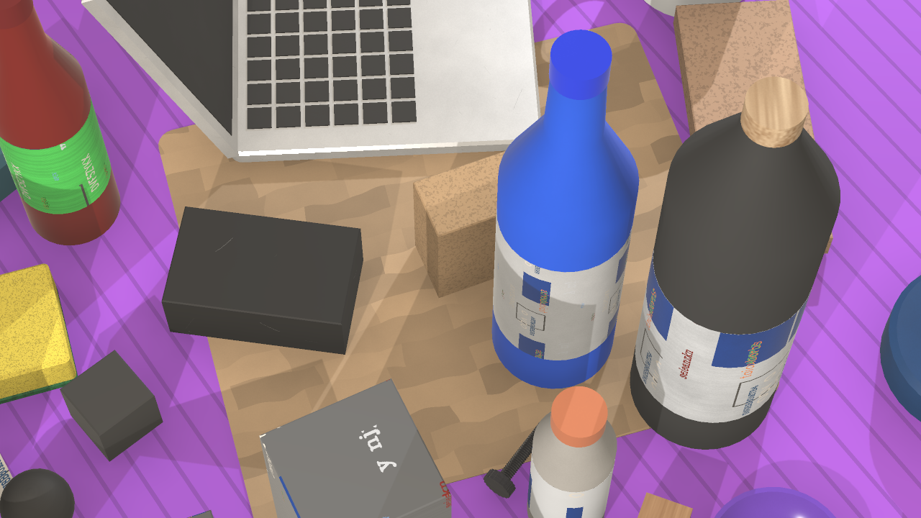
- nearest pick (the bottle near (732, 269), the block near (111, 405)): bottle
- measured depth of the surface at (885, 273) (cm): 120.6
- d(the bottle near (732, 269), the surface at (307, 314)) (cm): 29.9
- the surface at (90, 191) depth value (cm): 117.2
